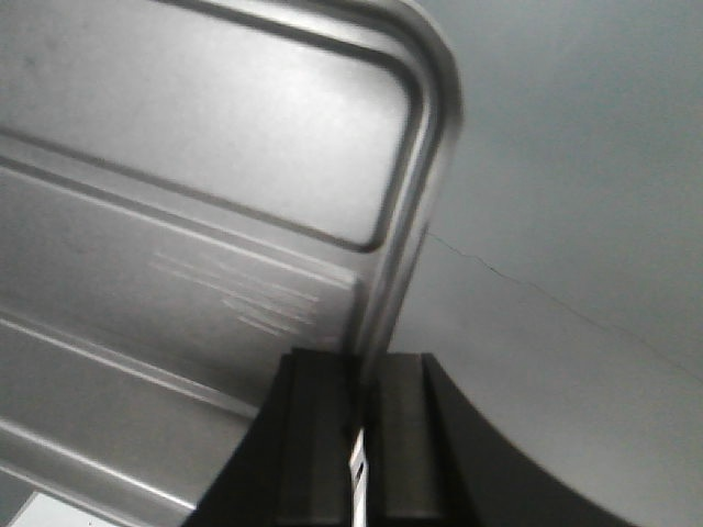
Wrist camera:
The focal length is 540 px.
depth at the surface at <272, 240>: 4.7 in
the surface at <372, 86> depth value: 4.1 in
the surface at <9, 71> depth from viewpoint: 4.8 in
